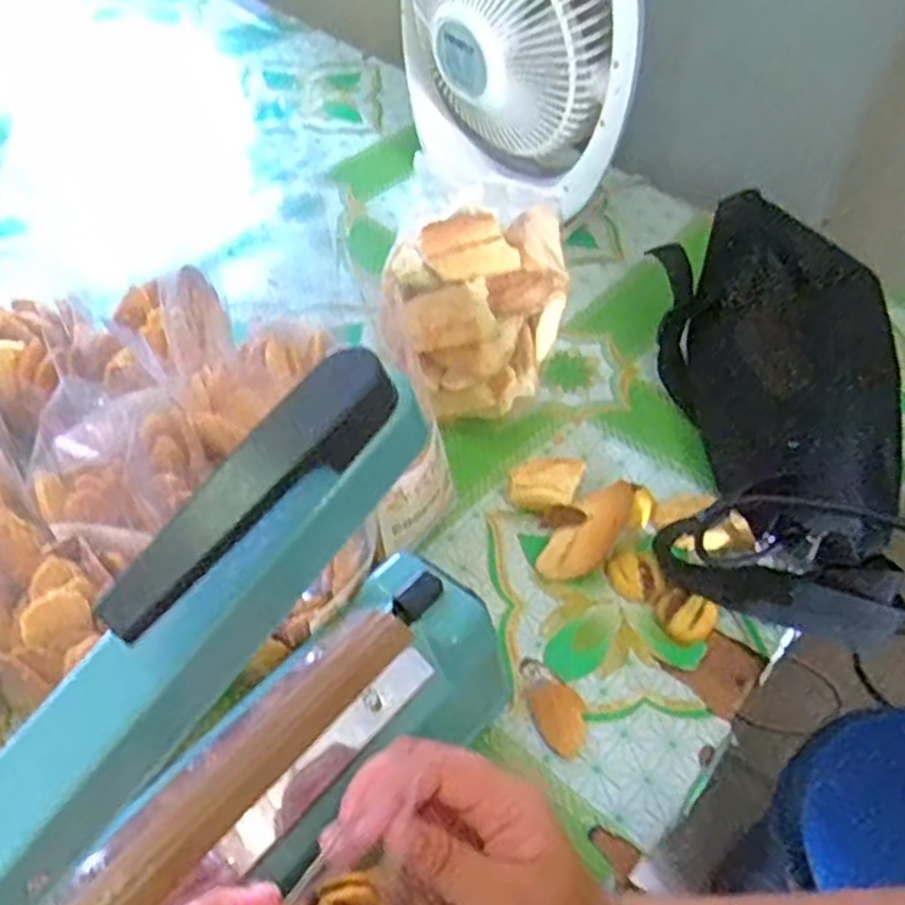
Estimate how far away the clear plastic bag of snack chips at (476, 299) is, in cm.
54.4
